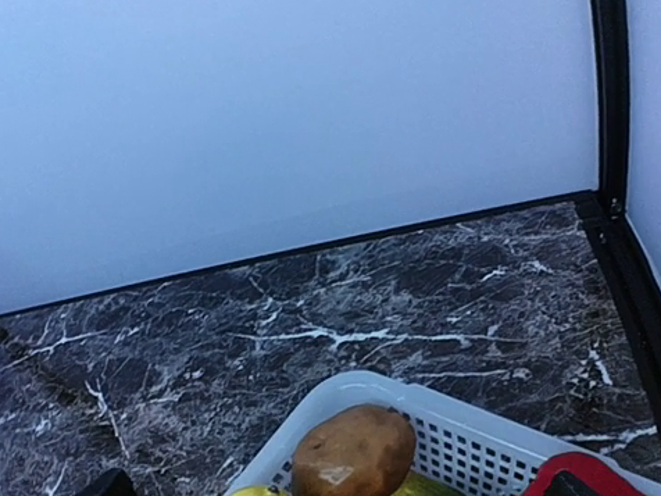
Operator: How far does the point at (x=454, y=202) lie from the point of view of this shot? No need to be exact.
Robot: 57 cm.
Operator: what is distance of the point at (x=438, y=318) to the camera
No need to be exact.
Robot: 46 cm.
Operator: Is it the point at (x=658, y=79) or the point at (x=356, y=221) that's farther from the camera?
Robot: The point at (x=356, y=221).
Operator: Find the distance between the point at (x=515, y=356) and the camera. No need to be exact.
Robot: 40 cm.
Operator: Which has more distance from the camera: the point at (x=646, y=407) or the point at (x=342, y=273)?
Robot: The point at (x=342, y=273).
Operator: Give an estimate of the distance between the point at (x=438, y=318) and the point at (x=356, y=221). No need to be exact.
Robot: 19 cm.
